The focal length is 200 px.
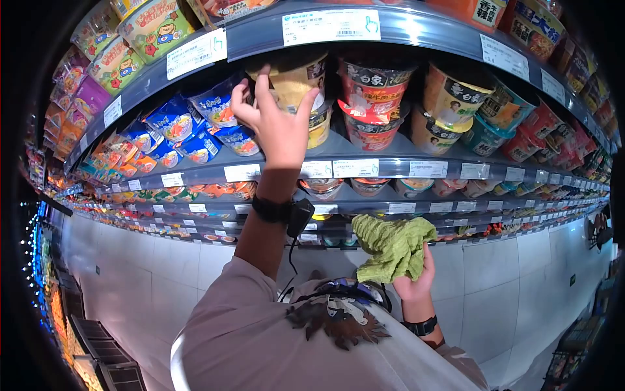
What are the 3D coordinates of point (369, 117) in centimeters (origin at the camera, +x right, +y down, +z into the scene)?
(8.1, -13.7, 31.2)

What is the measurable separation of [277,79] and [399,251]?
348mm

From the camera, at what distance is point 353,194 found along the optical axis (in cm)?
66.4

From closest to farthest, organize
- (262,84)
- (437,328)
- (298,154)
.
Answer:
(262,84)
(298,154)
(437,328)

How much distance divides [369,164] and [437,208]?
0.404 meters

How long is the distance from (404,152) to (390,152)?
0.031 metres

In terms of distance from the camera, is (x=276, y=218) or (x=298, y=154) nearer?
(x=298, y=154)

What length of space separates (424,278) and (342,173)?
278mm

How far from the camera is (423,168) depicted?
394 millimetres

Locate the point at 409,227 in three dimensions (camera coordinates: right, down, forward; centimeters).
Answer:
(16.0, 5.3, 33.8)

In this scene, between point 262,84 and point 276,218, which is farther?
point 276,218

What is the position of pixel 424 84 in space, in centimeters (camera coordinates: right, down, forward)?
(18.0, -20.2, 27.7)

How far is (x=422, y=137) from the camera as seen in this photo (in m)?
0.363

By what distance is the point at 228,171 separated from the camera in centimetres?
43.6

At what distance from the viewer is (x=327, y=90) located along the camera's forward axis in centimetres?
32.4

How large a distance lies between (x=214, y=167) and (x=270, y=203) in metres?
0.263

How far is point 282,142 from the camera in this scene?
26.9cm

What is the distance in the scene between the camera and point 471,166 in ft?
1.229

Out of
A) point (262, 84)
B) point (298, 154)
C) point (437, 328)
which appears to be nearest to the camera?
point (262, 84)

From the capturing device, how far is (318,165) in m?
0.416

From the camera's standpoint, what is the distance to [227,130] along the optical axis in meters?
0.340

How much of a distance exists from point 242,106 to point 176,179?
385mm
